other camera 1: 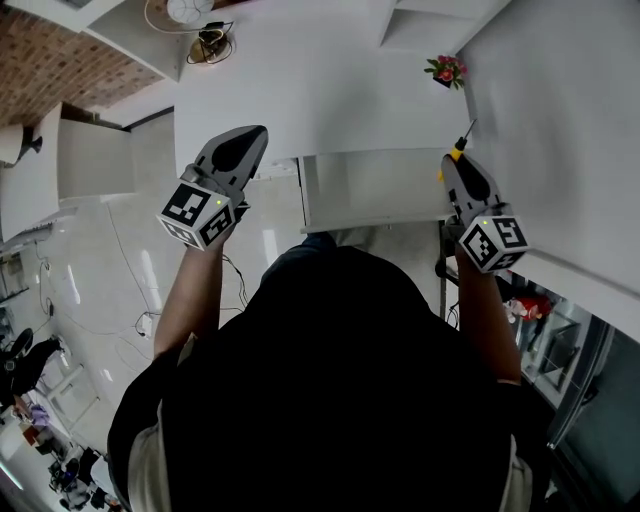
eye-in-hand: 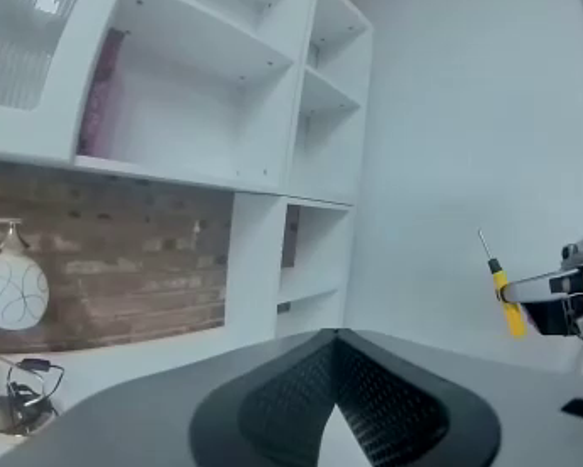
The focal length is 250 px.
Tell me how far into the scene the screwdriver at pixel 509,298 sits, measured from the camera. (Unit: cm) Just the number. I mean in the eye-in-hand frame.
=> 25.7
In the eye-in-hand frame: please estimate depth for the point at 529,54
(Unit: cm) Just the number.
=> 47.3
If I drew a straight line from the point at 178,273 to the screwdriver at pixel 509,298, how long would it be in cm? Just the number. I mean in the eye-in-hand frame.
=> 81.6
